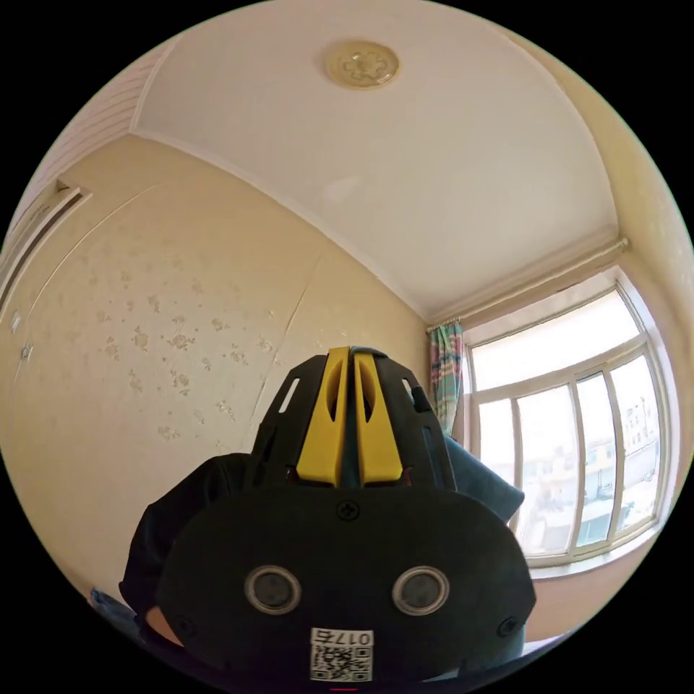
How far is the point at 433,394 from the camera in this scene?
1.625 m

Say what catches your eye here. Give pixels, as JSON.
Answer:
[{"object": "curtain", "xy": [446, 376]}]

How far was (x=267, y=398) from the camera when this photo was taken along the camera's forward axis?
0.790m
